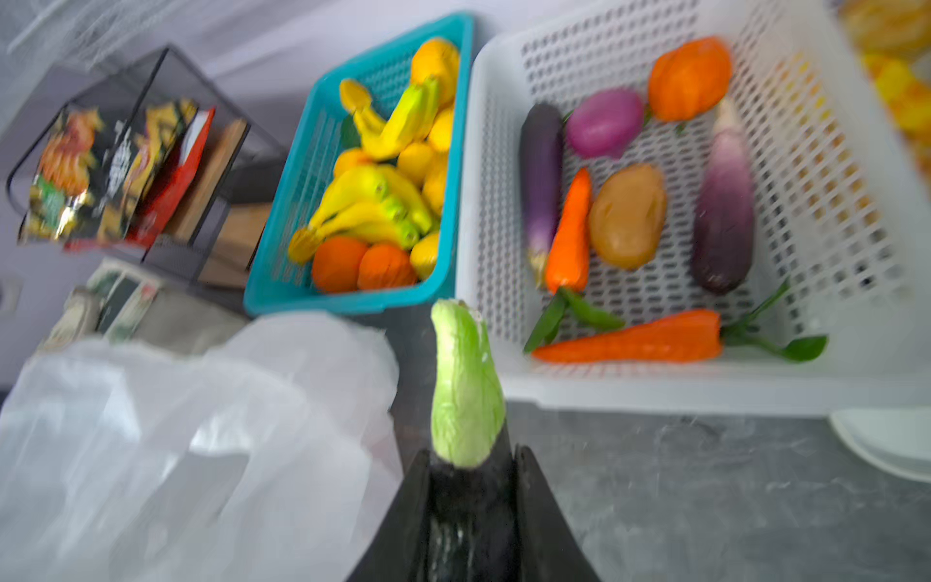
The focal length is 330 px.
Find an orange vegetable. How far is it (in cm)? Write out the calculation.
Location: (690, 77)
Opposite edges: (674, 49), (706, 111)
Apparent size = sqrt((706 - 674)**2 + (111 - 49)**2) = 70 px
Actual size ~ 6.1 cm
Depth = focal length * actual size / apparent size = 330 * 6.1 / 70 = 28.8 cm
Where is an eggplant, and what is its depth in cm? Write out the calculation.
Location: (541, 132)
Opposite edges: (536, 279), (542, 103)
Apparent size = sqrt((542 - 536)**2 + (279 - 103)**2) = 176 px
Actual size ~ 19.1 cm
Depth = focal length * actual size / apparent size = 330 * 19.1 / 176 = 35.8 cm
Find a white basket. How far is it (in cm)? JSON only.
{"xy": [842, 201], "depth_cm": 20.7}
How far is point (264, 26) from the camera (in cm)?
46.3
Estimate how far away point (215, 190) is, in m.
0.377
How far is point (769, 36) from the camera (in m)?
0.264
